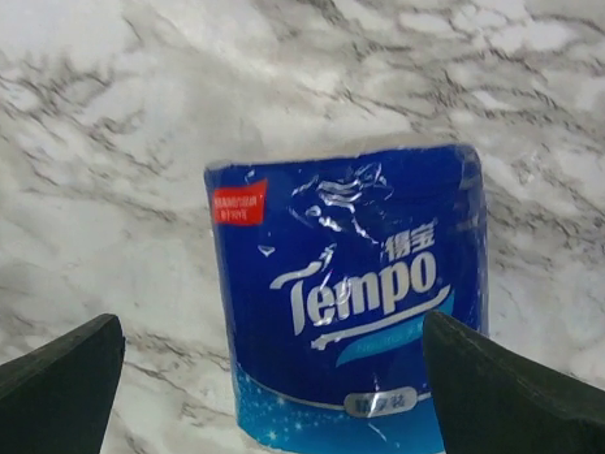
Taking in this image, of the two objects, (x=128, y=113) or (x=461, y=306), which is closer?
(x=461, y=306)

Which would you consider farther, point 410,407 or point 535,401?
point 410,407

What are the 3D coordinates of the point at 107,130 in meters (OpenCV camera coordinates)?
(-0.110, -0.054, 0.287)

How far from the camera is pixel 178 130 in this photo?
0.915ft

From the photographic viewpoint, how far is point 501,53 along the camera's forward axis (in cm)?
24.4

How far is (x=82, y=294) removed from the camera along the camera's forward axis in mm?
304

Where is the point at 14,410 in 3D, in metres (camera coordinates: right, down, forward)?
(-0.051, 0.032, 0.087)

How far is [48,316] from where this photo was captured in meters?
0.311

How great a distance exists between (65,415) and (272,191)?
0.307 feet

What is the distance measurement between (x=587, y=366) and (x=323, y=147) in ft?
0.567

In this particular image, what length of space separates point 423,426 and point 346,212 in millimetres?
78

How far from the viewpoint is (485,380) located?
97mm

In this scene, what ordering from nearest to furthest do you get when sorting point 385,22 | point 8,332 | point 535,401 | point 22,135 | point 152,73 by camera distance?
1. point 535,401
2. point 385,22
3. point 152,73
4. point 22,135
5. point 8,332

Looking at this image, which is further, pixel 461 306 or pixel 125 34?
pixel 125 34

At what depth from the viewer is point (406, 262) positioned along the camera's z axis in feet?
0.560

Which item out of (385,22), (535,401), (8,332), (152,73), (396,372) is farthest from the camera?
(8,332)

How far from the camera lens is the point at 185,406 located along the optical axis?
300 millimetres

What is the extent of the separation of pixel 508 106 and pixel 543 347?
0.121 m

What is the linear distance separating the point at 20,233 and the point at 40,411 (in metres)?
0.246

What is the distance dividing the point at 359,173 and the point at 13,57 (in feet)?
0.771

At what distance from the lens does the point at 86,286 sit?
303mm

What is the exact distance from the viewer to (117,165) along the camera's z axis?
28.8 centimetres

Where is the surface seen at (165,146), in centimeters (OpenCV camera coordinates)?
(-7.5, -4.4, 28.2)
